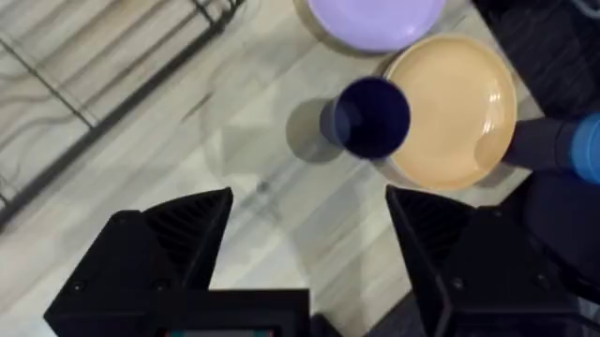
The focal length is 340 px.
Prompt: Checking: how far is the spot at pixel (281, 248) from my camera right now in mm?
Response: 414

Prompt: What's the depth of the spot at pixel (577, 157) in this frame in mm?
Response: 333

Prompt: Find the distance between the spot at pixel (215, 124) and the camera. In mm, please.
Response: 386

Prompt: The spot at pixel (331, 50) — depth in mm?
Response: 402

